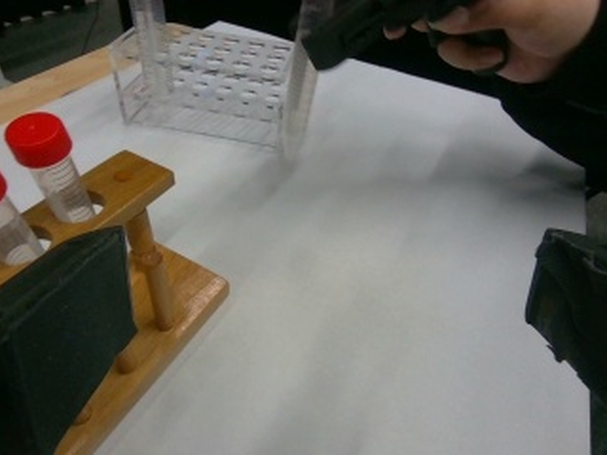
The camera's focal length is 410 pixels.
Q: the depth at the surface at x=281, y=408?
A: 8.6 inches
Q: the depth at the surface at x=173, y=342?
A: 8.7 inches
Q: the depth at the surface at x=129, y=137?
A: 14.8 inches
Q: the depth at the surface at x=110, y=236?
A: 3.1 inches
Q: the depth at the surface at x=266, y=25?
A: 48.7 inches
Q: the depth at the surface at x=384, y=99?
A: 18.9 inches
